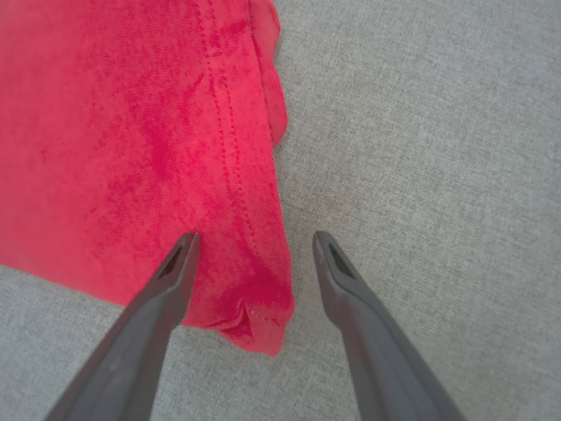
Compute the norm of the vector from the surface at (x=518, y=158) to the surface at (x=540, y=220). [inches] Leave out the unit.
1.1
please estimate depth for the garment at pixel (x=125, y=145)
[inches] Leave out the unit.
5.2
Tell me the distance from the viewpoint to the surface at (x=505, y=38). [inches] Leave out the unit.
5.8
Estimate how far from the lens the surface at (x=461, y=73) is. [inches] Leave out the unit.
5.5
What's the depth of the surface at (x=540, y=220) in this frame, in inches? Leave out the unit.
4.6
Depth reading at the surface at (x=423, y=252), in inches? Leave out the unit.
4.5
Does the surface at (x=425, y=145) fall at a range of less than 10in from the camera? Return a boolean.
true
